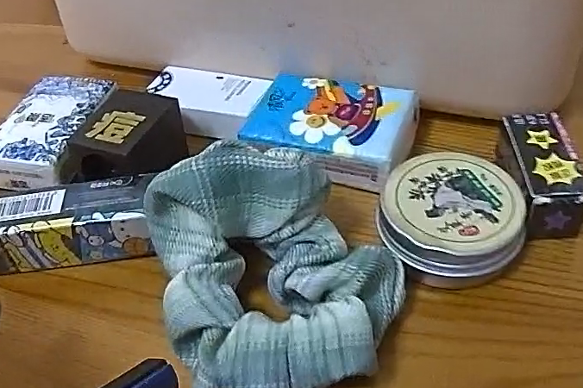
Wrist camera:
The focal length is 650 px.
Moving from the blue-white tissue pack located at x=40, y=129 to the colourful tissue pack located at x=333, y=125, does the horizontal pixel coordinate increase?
yes

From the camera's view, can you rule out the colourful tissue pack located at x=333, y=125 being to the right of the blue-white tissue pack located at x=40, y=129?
no

